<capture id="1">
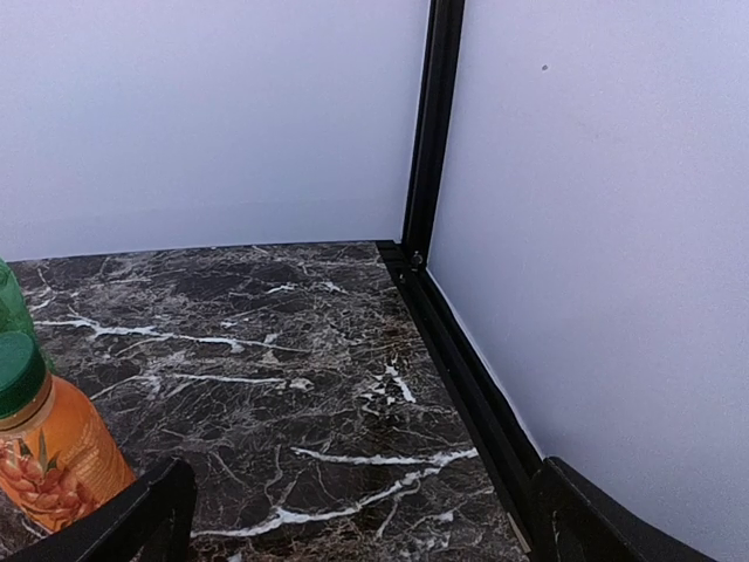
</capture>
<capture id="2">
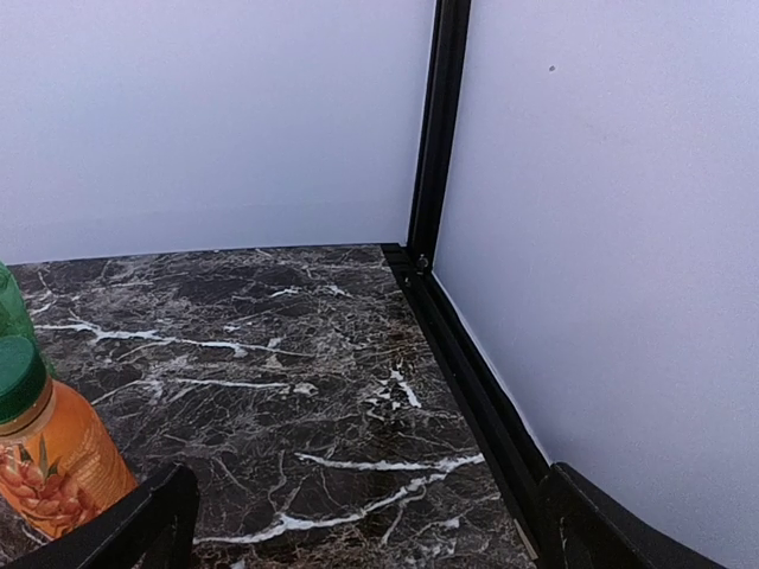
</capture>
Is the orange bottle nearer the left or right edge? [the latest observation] left
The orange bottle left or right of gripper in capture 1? left
